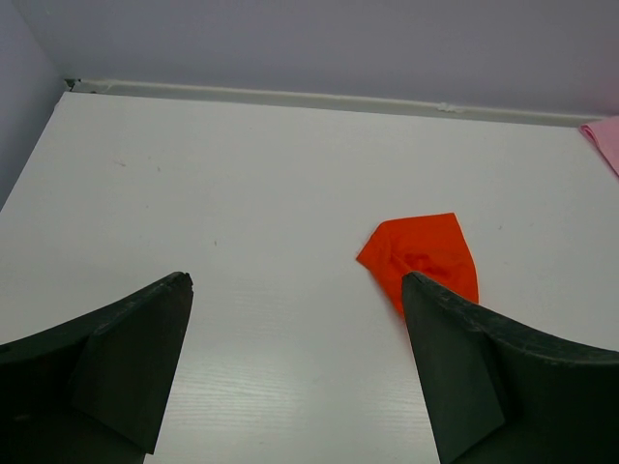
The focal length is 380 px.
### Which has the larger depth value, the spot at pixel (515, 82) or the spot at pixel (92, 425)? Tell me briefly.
Farther: the spot at pixel (515, 82)

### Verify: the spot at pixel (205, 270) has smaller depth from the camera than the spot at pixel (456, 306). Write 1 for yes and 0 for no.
0

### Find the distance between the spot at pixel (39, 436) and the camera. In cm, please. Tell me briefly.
6.9 centimeters or so.

